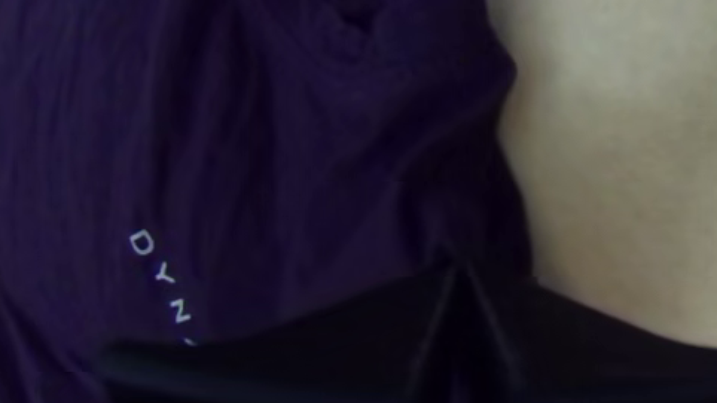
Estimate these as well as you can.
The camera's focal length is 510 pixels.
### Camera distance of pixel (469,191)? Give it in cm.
14.4 cm

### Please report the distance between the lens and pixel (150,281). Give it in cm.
21.5 cm

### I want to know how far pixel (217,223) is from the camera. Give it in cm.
19.0 cm

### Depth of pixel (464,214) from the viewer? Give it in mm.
142 mm

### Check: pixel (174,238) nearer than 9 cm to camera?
No

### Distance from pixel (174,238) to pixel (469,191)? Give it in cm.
12.5 cm

